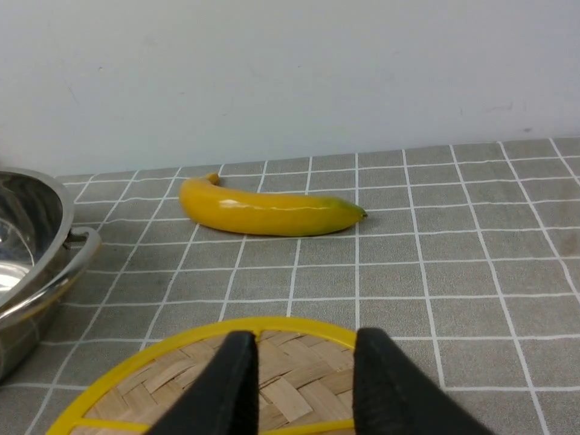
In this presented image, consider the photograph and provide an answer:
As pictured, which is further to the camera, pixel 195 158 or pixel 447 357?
pixel 195 158

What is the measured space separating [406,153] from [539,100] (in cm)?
13.1

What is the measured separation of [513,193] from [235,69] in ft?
0.907

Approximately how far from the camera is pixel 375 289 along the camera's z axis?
14.81 inches

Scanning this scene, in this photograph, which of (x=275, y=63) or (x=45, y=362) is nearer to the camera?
(x=45, y=362)

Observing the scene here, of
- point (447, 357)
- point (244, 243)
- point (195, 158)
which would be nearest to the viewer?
point (447, 357)

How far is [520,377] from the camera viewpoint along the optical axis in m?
0.299

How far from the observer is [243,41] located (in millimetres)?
513

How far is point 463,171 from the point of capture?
0.498m

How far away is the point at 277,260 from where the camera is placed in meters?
0.419

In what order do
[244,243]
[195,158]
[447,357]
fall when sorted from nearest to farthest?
[447,357] < [244,243] < [195,158]

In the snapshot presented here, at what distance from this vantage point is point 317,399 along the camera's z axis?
10.55 inches

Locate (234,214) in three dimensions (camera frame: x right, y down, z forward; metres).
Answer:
(-0.045, -0.003, 0.443)

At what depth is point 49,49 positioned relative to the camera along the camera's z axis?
1.751 feet

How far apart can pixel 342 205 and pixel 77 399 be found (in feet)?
0.766

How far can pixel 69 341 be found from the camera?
36.9cm

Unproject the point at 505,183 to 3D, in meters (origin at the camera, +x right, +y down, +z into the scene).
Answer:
(0.184, -0.029, 0.473)

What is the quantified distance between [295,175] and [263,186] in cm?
3.5

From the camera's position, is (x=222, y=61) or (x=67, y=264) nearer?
(x=67, y=264)

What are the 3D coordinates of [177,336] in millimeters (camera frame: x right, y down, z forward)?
(-69, 73, 335)

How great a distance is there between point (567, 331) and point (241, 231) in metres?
0.245

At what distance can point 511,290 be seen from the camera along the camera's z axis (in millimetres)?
358

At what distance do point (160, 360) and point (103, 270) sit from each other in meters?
0.152
